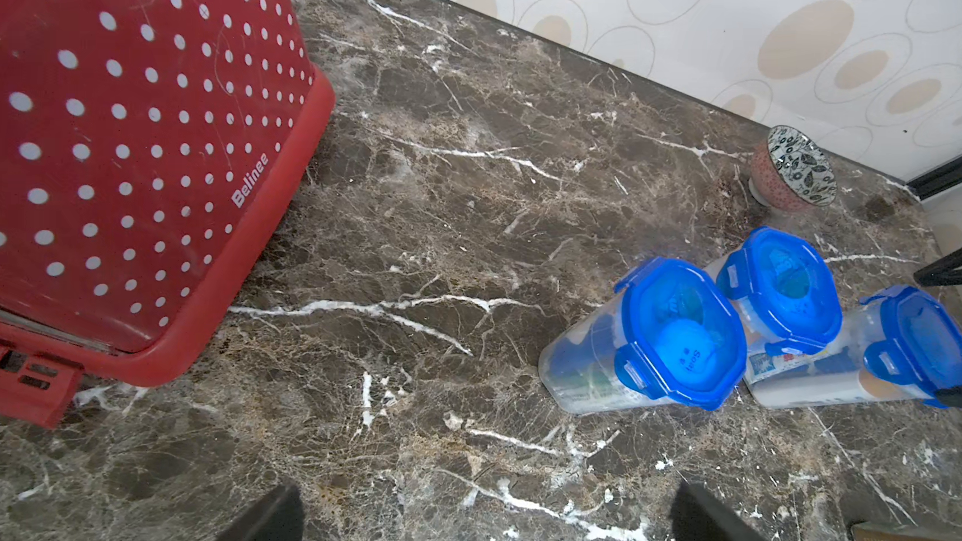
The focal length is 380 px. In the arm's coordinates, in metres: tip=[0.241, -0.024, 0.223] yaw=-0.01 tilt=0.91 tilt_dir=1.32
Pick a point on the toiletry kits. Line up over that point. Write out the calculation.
Toiletry kits: pixel (585, 366)
Spot straight below the gripper: (403, 479)
Offset right in the picture ≈ 0.115 m
Offset up in the picture ≈ 0.070 m
Picture right, in the arm's axes = (cos(yaw), sin(yaw)) = (cos(-0.01), sin(-0.01)) = (1.000, -0.010)
Picture up, in the arm's axes = (-sin(yaw), cos(yaw)) = (0.010, 1.000)
Move = offset right × picture right + offset up × picture up = 0.115 × (1.000, -0.010) + 0.070 × (0.010, 1.000) = (0.116, 0.069) m
Target = tip + move = (0.241, -0.024) + (0.116, 0.069) = (0.357, 0.045) m
Length of the move = √(0.116² + 0.069²) = 0.135 m
Lined up before moving (within 0.02 m)? 0.135 ≥ 0.02, so no
